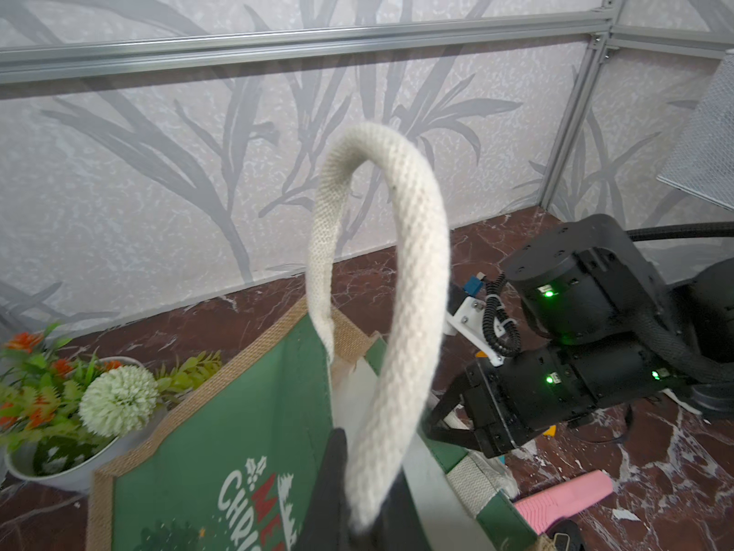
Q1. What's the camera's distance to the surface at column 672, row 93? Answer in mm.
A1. 576 millimetres.

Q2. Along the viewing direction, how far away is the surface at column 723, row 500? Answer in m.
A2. 0.364 metres.

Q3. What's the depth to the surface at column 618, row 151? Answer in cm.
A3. 68.3 centimetres.

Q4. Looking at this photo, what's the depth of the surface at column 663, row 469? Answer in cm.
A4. 38.9 centimetres.

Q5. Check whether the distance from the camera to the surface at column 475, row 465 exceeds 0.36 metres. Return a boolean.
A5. False

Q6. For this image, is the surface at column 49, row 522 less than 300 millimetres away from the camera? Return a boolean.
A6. False

